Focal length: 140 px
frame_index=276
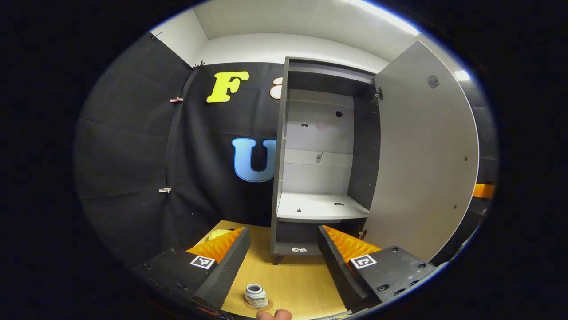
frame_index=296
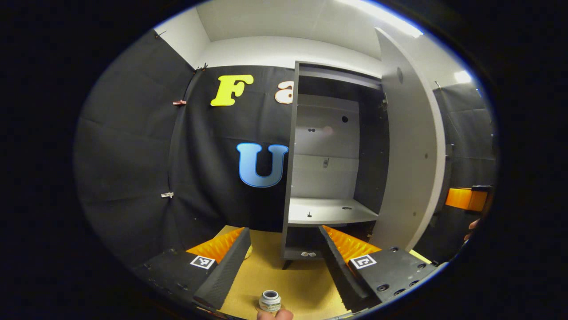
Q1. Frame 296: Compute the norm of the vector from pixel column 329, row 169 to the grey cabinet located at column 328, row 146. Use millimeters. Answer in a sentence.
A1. The distance is about 129 mm.

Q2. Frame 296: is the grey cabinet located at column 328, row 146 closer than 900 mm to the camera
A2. Yes.

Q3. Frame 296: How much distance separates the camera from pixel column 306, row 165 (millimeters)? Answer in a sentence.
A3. The depth is 686 mm.

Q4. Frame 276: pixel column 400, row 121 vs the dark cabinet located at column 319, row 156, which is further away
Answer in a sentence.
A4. The dark cabinet located at column 319, row 156, it's more distant.

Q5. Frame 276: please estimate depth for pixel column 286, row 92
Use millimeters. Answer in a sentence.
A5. I'd say 413 mm.

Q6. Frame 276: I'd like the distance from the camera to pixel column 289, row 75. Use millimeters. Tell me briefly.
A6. About 459 mm from the camera.

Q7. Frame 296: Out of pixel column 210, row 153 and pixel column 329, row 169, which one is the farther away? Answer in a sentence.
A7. It's pixel column 210, row 153.

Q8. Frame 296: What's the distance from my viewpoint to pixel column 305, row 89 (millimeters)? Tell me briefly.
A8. Maybe 581 mm.

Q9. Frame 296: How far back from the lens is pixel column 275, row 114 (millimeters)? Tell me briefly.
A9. Looks like 856 mm.

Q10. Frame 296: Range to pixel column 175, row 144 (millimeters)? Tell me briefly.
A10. Roughly 761 mm from the viewpoint.

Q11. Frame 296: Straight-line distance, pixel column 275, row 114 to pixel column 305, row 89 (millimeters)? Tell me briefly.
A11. About 320 mm, straight-line.

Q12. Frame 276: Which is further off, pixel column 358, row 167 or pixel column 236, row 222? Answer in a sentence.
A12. Pixel column 236, row 222 is the farther one.

